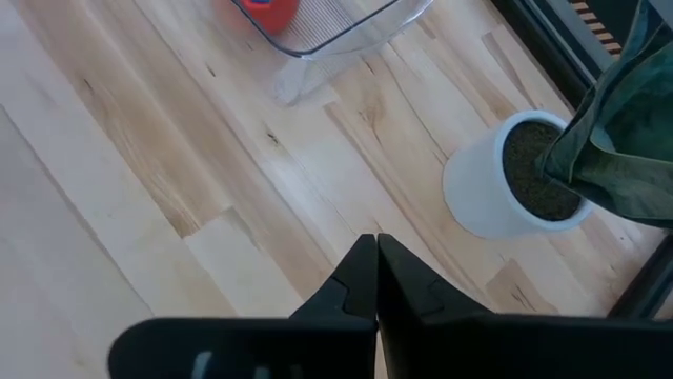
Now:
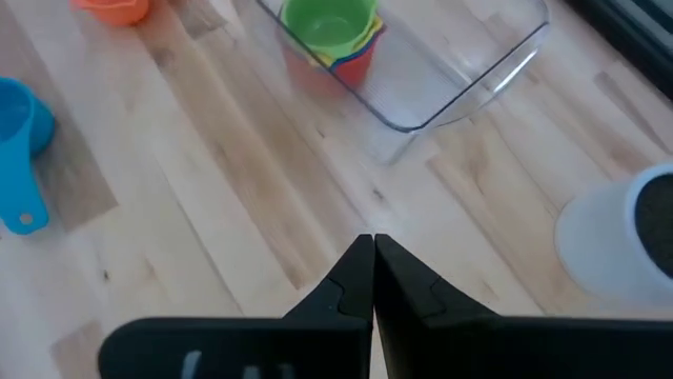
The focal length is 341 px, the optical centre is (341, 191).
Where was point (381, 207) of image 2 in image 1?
[277, 153]
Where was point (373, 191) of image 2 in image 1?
[267, 133]
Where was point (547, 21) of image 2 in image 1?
out of view
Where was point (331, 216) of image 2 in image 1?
[223, 161]
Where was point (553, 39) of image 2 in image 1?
out of view
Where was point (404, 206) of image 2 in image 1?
[301, 152]
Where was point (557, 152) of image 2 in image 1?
[448, 104]
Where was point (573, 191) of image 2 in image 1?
[459, 140]
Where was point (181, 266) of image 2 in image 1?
[34, 219]
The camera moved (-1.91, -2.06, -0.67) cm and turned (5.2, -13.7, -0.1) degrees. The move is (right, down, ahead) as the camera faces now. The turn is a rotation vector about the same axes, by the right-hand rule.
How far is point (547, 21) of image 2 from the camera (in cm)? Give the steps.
Match in image 1: out of view, so can't triangulate
Depth: about 36.5 cm
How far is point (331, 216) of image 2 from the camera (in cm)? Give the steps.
Match in image 1: (223, 161)
Lens distortion: small
With the camera's turn undone = (223, 161) rotated by (-5.2, 13.7, 0.1) degrees = (309, 193)
Shift in y = 193 - 216 = -23 px
Pixels from centre = 193 - 191 = 2 px
Depth = (focal length * move down - pixels from centre * move ahead) / shift = (341 * (-2.06) - 2 * (-0.67)) / (-23) = (-702.46 - (-1.34)) / (-23) = -701.12 / (-23) = 30.5 cm
